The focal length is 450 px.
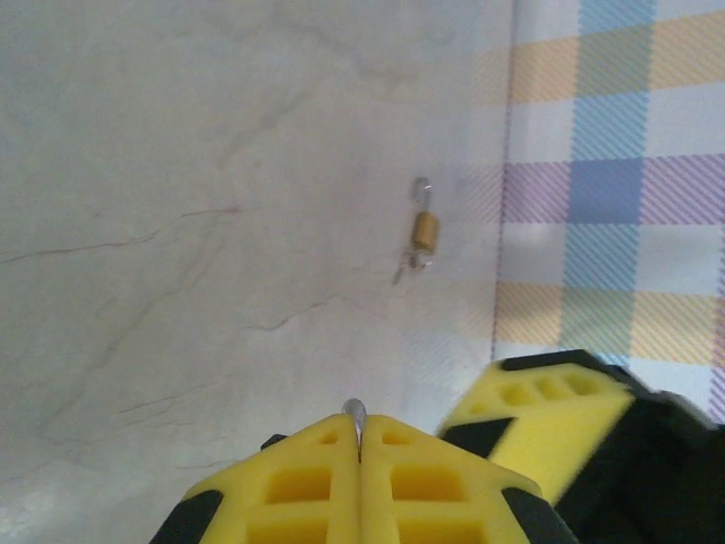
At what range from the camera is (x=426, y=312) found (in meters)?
0.349

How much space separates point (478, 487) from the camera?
2.48 inches

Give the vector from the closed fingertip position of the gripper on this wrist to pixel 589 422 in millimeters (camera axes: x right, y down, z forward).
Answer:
(69, 9, 38)

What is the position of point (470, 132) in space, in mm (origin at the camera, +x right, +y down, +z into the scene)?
(111, -137, 430)

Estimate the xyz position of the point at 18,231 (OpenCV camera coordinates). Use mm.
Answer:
(-77, -10, 101)

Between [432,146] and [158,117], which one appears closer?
[158,117]

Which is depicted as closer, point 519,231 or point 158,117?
point 158,117

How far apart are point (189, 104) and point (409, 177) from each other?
0.186m

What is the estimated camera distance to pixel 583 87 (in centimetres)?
61.6

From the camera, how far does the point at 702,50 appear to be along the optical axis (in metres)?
0.553

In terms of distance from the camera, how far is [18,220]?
0.331 ft

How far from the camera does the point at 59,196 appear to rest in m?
0.108

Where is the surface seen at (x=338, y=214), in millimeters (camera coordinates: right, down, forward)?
(-9, -29, 224)

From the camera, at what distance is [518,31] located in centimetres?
65.7

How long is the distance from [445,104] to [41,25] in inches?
12.01

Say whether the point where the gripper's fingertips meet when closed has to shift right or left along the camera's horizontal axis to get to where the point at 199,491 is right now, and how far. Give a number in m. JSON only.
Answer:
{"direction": "left", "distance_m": 0.023}

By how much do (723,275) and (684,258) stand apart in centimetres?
4.4

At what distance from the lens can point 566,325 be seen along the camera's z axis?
623 millimetres

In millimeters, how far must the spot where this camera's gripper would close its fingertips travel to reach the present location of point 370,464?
23

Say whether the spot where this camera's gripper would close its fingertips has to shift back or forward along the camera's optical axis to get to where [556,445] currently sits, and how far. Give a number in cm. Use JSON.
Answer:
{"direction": "forward", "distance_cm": 3.9}

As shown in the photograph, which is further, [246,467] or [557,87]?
[557,87]

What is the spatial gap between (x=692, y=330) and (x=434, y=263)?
419 millimetres

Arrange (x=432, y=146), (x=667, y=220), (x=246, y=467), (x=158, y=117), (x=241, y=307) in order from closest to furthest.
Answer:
(x=246, y=467) → (x=158, y=117) → (x=241, y=307) → (x=432, y=146) → (x=667, y=220)

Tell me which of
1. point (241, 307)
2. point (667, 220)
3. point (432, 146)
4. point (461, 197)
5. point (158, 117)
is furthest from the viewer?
point (667, 220)

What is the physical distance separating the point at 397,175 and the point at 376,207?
3.6 centimetres

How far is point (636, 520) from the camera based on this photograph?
14.2cm
